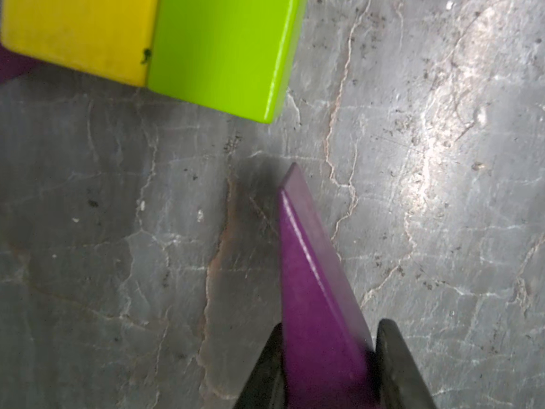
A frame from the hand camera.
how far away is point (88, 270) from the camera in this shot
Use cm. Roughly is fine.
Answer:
Depth: 13 cm.
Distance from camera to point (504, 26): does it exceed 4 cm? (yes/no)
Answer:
yes
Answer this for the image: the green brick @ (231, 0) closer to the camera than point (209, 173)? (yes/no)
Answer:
yes
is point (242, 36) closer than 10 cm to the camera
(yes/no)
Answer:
yes
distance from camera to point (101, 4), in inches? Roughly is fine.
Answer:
3 in, roughly.
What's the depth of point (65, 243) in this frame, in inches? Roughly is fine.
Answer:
Maybe 5 in.
